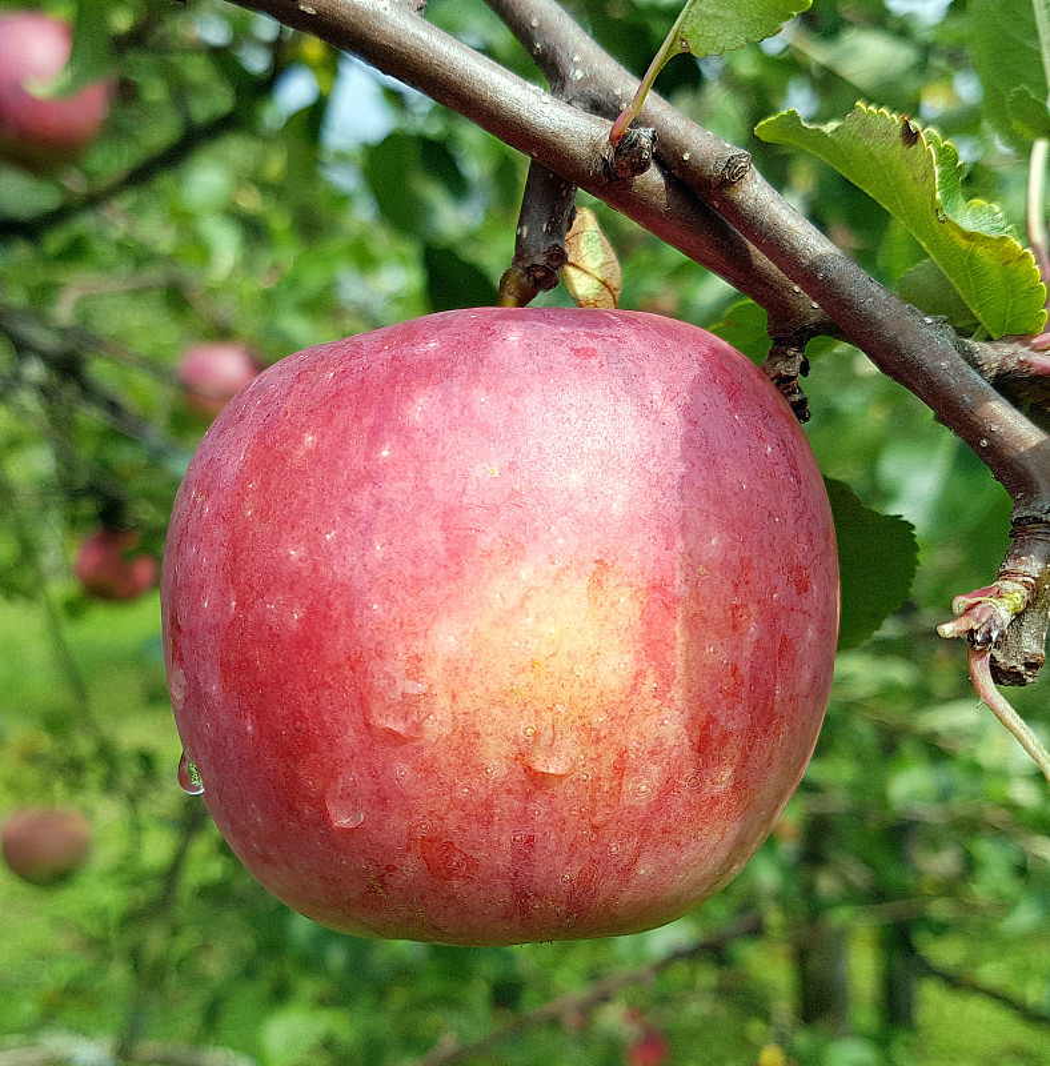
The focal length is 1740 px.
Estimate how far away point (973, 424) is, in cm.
19.3
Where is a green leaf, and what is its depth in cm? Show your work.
Pixel: (869, 564)
Opposite edges: (848, 485), (873, 632)
Span in the image = √((873 − 848)² + (632 − 485)²) = 149 px
Physical span ≈ 2.0 cm
Depth = focal length × physical span / span in the image = 1740 × 2.0 / 149 = 23.4 cm
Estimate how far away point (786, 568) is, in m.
0.207
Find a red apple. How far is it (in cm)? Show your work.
Pixel: (503, 622)
Opposite edges: (177, 724), (828, 516)
Span in the image = √((828 − 177)² + (724 − 516)²) = 683 px
Physical span ≈ 7.9 cm
Depth = focal length × physical span / span in the image = 1740 × 7.9 / 683 = 20.1 cm
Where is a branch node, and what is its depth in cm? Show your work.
Pixel: (789, 375)
Opposite edges: (776, 340), (804, 421)
Span in the image = √((804 − 776)² + (421 − 340)²) = 86 px
Physical span ≈ 1.1 cm
Depth = focal length × physical span / span in the image = 1740 × 1.1 / 86 = 22.3 cm
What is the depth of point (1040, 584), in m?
0.186
